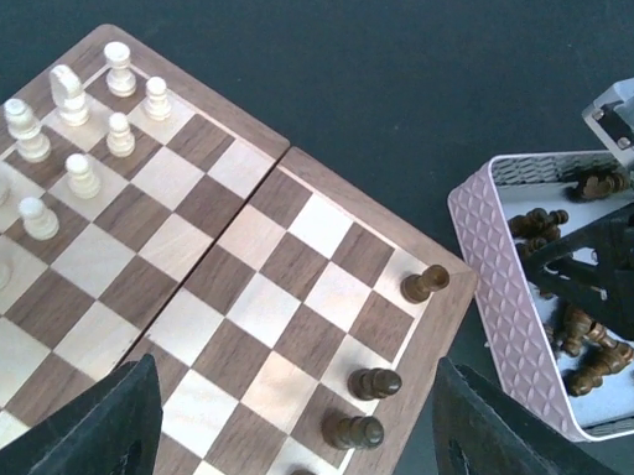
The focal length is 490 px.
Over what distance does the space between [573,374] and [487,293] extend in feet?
0.258

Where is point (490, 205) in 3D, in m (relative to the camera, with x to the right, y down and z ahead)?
(0.107, -0.020, 0.304)

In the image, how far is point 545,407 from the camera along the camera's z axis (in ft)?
0.905

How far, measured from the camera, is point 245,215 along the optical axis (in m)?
0.277

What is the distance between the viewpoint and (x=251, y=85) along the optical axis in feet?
1.115

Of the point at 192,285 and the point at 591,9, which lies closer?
the point at 192,285

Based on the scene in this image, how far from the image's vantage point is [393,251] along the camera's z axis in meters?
0.295

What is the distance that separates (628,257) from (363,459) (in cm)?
16.0

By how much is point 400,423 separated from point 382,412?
0.012 metres

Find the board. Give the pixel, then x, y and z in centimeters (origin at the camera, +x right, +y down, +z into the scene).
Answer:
[270,293], at (-2.5, 3.0, 26.5)

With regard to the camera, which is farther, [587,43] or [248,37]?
[587,43]

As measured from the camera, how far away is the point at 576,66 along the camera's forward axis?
0.443 meters

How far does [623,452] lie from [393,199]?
0.215 m

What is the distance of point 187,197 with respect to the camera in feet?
0.890

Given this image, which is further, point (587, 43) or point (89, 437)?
point (587, 43)

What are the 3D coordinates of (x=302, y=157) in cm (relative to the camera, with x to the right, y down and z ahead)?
(-0.9, -5.0, 30.1)

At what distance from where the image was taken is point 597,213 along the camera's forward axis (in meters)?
0.382

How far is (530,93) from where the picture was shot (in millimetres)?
414
